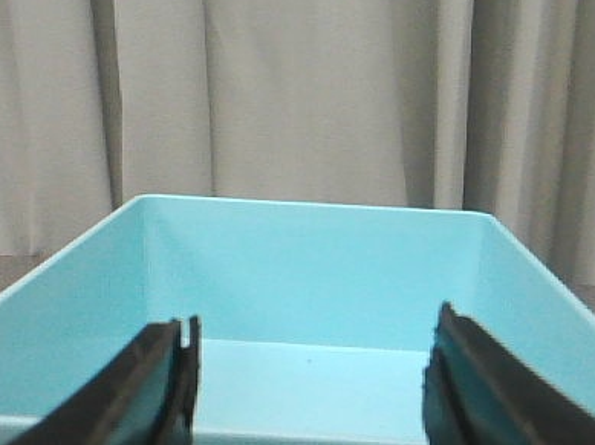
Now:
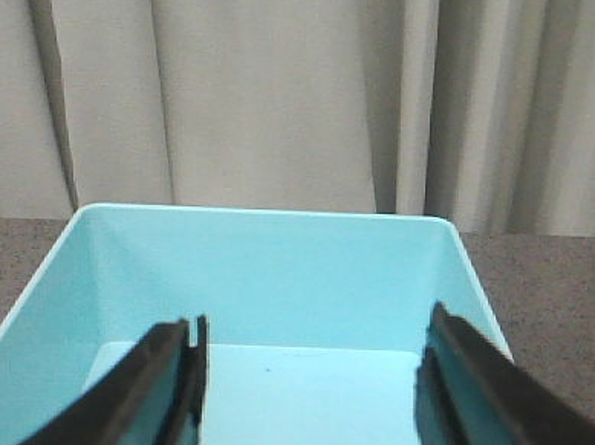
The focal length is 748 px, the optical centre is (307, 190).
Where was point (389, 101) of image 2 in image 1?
[423, 147]
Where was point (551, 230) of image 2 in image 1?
[589, 280]
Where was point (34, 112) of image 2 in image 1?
[91, 150]
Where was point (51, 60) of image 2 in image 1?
[110, 103]
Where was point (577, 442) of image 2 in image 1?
on the gripper
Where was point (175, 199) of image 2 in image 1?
hidden
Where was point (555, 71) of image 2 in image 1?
[583, 121]
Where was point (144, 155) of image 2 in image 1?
[190, 192]
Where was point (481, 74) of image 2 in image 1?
[511, 120]
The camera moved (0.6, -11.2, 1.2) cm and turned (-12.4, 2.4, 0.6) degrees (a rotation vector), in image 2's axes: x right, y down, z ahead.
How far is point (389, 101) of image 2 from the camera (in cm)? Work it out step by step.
In image 1: (423, 147)
Lens distortion: small
Corrected for the turn = (423, 147) rotated by (12.4, -2.4, -0.6) degrees = (393, -21)
Parallax in y = -21 - 101 = -122 px
Pixels from centre = -21 - 190 = -211 px
Depth = (focal length · move down - pixels from centre · move ahead) / parallax = (748 · (-11.2) - (-211) · 1.2) / (-122) = (-8377.6 - (-253.2)) / (-122) = -8124.4 / (-122) = 66.6 cm
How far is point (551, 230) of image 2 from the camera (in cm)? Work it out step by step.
In image 1: (589, 280)
Lens distortion: small
Corrected for the turn = (589, 280) rotated by (12.4, -2.4, -0.6) degrees = (553, 115)
Parallax in y = 115 - 230 = -115 px
Pixels from centre = 115 - 190 = -75 px
Depth = (focal length · move down - pixels from centre · move ahead) / parallax = (748 · (-11.2) - (-75) · 1.2) / (-115) = (-8377.6 - (-90)) / (-115) = -8287.6 / (-115) = 72.1 cm
